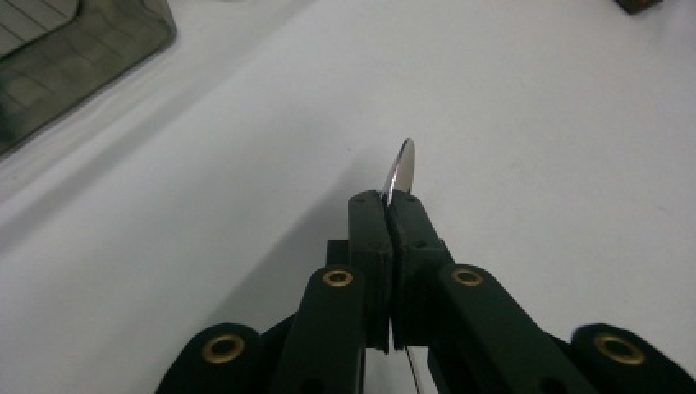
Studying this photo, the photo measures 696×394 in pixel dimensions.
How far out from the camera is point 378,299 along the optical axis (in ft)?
0.26

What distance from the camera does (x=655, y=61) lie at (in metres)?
0.21

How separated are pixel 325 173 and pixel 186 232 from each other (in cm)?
6.0

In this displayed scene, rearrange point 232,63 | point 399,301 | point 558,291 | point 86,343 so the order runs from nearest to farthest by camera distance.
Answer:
1. point 399,301
2. point 86,343
3. point 558,291
4. point 232,63

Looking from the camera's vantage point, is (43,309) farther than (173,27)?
No

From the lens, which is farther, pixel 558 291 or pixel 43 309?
pixel 558 291

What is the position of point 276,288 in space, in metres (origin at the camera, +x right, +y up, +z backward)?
(-0.026, -0.034, -0.131)

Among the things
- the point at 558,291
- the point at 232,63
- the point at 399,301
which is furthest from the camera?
the point at 232,63

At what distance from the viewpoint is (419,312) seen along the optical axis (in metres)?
0.08

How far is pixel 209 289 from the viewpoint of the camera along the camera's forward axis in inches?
5.01

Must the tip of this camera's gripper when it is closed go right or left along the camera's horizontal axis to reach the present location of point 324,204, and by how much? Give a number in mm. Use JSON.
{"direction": "left", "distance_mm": 19}

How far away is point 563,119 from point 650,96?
2.55 inches

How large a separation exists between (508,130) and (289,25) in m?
0.12

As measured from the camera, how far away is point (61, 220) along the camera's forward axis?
12.9 centimetres

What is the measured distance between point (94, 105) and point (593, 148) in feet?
0.77

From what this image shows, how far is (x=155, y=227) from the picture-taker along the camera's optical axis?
13.3cm

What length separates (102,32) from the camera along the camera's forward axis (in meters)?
0.14

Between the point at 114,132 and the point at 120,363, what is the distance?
0.295ft

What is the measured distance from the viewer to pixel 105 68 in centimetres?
14.7

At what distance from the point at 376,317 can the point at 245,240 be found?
7.4 cm

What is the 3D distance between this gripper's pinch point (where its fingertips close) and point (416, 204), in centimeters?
1.9

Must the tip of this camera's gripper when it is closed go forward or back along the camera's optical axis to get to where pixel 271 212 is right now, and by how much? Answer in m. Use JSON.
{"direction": "forward", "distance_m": 0.029}

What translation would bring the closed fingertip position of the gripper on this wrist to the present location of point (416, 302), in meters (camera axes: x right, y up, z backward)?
(0.005, -0.016, 0.035)

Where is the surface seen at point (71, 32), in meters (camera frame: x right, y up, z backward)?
(-0.098, 0.059, -0.126)

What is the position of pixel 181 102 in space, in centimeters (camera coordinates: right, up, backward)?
(-7.4, 4.1, -15.7)

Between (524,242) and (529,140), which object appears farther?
(529,140)

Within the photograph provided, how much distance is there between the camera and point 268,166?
150 millimetres
